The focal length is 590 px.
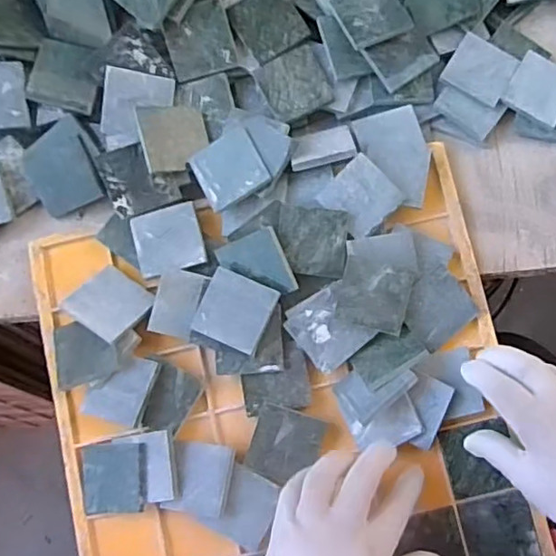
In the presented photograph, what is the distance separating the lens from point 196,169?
0.477m

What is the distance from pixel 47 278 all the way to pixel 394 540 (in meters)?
0.341

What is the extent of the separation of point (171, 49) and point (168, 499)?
1.131 ft

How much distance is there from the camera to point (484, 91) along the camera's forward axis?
459 millimetres

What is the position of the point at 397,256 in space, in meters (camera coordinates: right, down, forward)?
(0.089, -0.015, 0.423)

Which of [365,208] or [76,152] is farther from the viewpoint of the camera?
[76,152]

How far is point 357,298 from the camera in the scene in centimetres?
42.1

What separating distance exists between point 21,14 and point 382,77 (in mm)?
289

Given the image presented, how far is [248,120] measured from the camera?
0.477 metres

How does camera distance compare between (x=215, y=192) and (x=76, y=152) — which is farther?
(x=76, y=152)

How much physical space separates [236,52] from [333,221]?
161mm

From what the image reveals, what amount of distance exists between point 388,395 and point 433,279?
0.091m

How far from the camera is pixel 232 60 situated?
494 millimetres

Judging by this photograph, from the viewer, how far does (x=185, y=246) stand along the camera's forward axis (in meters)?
0.473

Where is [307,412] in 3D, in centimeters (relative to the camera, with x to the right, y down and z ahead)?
(2.3, 10.0, 42.9)

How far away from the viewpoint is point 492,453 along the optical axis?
0.364 m

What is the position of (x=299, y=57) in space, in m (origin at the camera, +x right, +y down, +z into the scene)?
(0.021, -0.173, 0.490)

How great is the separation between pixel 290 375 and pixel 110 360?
13.3 cm

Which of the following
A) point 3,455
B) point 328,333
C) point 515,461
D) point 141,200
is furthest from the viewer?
point 3,455

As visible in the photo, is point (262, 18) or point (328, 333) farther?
point (262, 18)

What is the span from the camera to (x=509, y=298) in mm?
879

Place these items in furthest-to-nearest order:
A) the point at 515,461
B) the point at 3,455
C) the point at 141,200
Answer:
1. the point at 3,455
2. the point at 141,200
3. the point at 515,461

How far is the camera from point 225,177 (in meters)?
0.469
